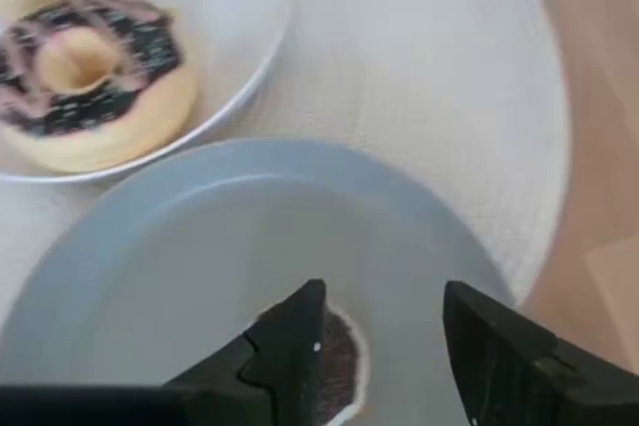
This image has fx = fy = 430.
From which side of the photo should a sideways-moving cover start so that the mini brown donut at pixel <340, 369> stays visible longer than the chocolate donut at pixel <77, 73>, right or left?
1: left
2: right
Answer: 1
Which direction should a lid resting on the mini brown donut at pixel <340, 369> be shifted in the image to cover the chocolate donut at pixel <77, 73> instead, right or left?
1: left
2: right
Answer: 1
